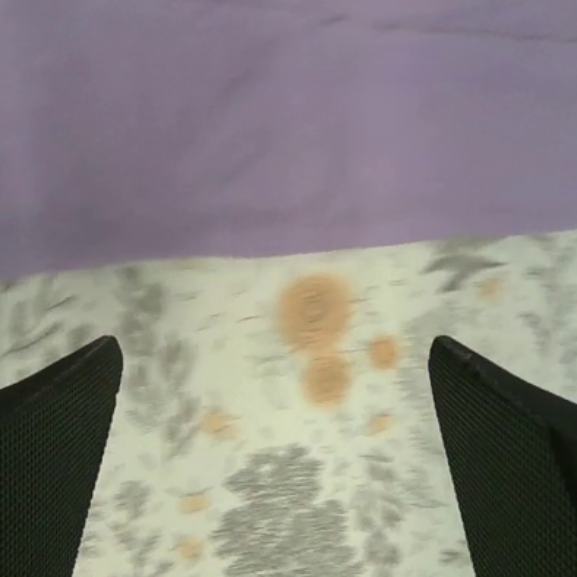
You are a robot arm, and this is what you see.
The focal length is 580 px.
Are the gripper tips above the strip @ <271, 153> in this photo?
No.
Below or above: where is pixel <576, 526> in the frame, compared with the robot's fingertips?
Pixel <576, 526> appears below the robot's fingertips in the frame.
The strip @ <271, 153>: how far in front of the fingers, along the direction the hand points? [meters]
0.146 m or so.
